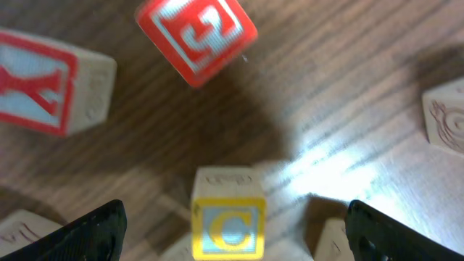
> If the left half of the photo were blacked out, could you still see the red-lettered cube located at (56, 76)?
No.
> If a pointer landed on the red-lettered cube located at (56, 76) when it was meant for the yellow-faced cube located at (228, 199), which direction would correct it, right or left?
Right.
